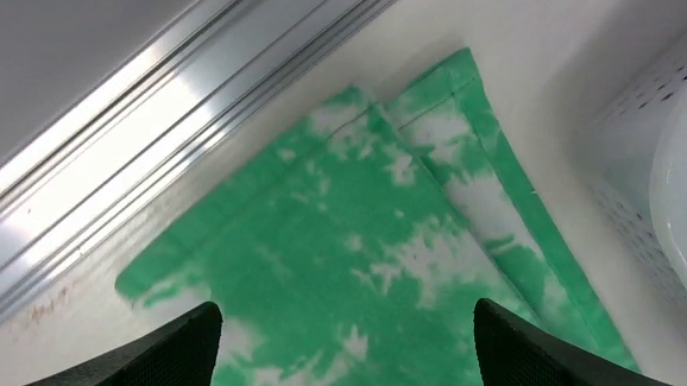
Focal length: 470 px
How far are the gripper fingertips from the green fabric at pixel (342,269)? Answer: 6.3 centimeters
